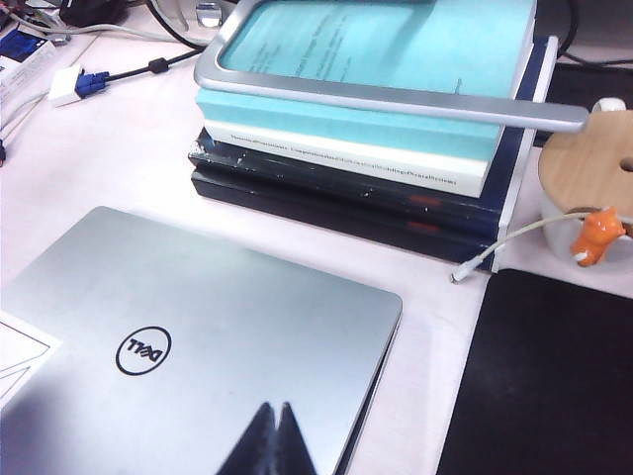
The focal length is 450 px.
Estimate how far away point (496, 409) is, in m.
0.307
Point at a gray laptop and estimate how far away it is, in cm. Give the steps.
Position in the image: (185, 329)
Edges: (63, 341), (391, 341)
Apparent size = 391 - 63 = 328 px
Real size: about 27.5 cm
Depth = focal length * real size / apparent size = 450 * 27.5 / 328 = 37.7 cm
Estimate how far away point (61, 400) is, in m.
0.356
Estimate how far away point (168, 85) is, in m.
0.573
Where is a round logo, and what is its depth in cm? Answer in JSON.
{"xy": [143, 350], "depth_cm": 36.5}
